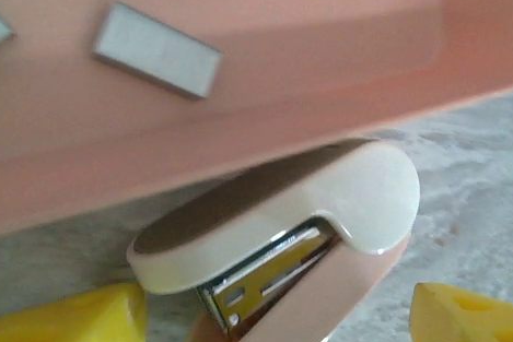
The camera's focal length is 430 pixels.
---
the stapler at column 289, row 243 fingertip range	1.5 cm
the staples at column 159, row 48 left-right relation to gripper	left
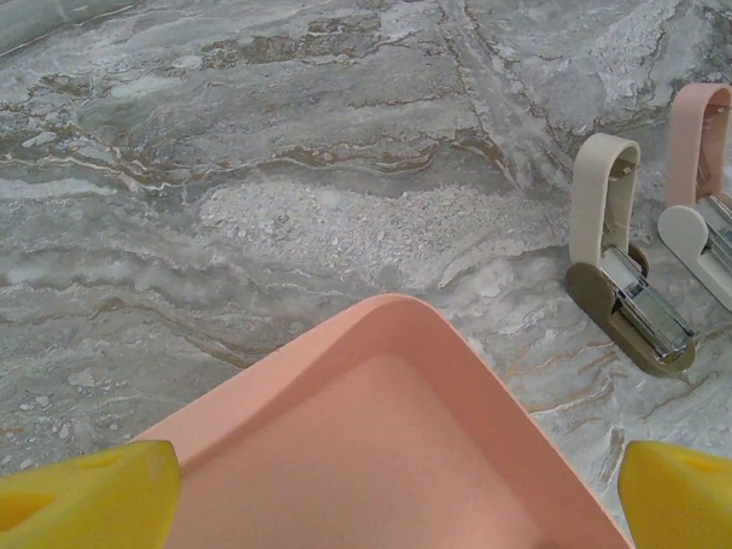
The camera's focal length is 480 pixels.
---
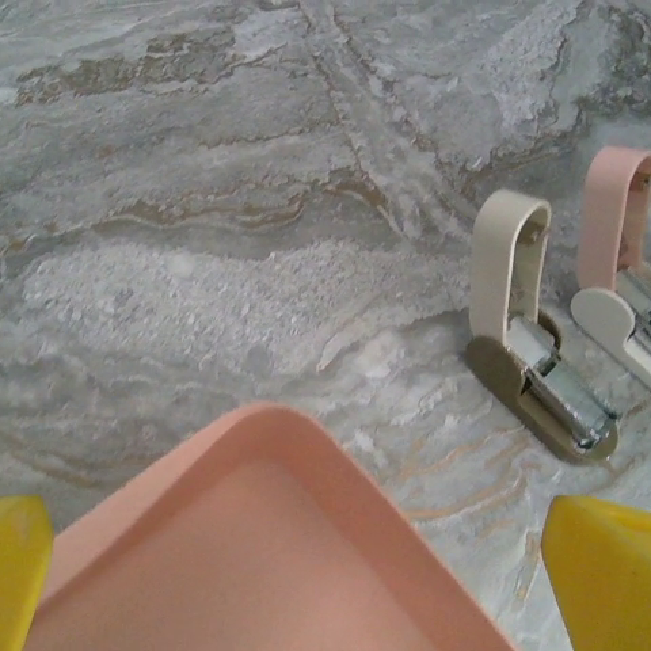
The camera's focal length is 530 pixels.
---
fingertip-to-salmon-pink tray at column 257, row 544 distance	9.7 cm
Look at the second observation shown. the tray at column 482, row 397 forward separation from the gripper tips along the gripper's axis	6.9 cm
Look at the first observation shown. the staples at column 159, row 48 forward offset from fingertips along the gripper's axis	2.6 cm
